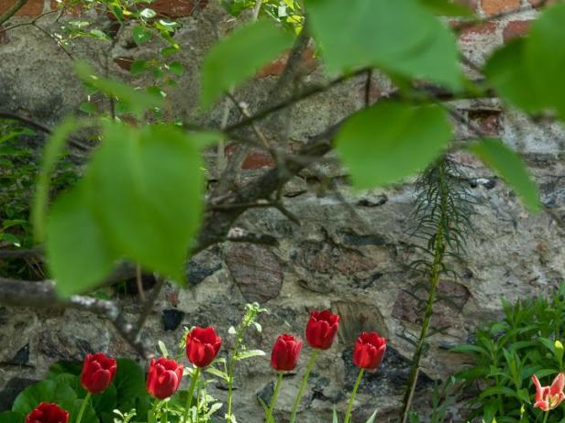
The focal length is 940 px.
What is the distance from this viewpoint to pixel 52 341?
298 cm

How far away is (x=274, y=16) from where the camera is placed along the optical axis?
2567 mm

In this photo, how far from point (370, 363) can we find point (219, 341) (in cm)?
36

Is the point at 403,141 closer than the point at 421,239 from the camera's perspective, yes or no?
Yes

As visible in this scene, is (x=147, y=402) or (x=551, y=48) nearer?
(x=551, y=48)

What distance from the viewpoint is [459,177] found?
2.80 m

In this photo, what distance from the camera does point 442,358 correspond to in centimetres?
292

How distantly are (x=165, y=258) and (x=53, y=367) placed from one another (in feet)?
7.86

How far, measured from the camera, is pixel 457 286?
2912mm

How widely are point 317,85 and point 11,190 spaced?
2.18 m

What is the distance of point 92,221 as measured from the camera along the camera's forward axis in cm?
57

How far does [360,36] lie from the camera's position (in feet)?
1.68

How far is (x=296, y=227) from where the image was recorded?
2.98 m

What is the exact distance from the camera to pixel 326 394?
2.97 meters

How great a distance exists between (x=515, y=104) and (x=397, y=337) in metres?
2.41

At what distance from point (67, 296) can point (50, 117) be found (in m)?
2.52

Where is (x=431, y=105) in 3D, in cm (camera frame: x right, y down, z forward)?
(9, -7, 58)

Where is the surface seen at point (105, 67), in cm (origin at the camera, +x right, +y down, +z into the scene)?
(-53, -43, 296)

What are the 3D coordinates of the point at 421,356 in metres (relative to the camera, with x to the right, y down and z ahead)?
(0.43, 0.45, 2.89)

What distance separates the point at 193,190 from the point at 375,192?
243 centimetres
